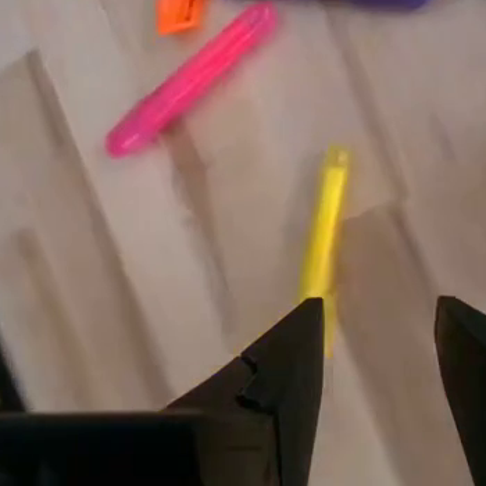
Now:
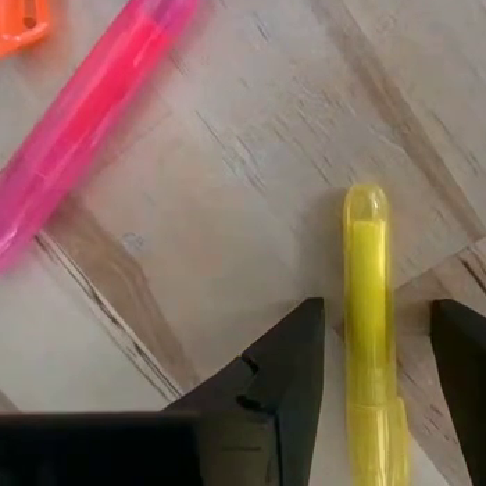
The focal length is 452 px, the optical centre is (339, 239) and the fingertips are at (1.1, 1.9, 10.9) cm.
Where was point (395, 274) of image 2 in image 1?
[346, 207]
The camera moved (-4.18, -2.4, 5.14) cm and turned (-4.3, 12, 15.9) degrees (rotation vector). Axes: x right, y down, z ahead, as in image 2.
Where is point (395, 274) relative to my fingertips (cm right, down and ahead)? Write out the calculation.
Same point in image 1: (346, 207)
Lens distortion: small
With the camera's turn undone = (346, 207) rotated by (4.3, -12, -15.9) degrees = (237, 185)
Disparity in x = 237 - 395 = -158 px
Pixels from centre = 237 - 339 = -102 px
Depth = (focal length * move right - pixels from centre * move ahead) / disparity = (452 * (-4.18) - (-102) * 5.14) / (-158) = (-1889.36 - (-524.28)) / (-158) = -1365.08 / (-158) = 8.6 cm
Right of the camera = (x - centre x) * depth / focal length = (395 - 339) * 8.6 / 452 = 1.1 cm
Down from the camera = (y - centre y) * depth / focal length = (274 - 239) * 8.6 / 452 = 0.7 cm
From the fingertips = (right, down, depth) - fingertips = (1.1, 0.7, 8.6) - (1.1, 1.9, 10.9) = (0.0, -1.2, -2.3) cm
Would the fingertips close on that exact spot? no
